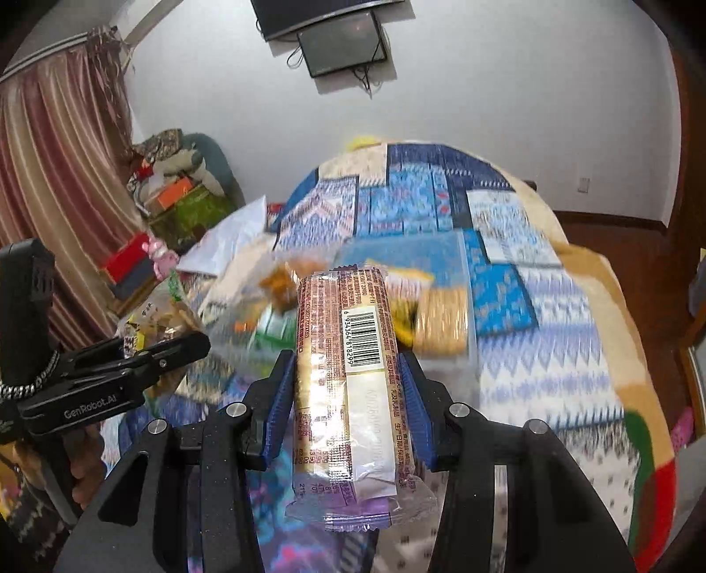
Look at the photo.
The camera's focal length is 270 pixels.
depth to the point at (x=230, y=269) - 533 millimetres.
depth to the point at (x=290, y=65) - 1030 millimetres.
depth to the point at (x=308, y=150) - 1390 millimetres.
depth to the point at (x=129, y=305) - 895 millimetres.
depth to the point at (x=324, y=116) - 1223 millimetres.
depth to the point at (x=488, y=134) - 1057 millimetres.
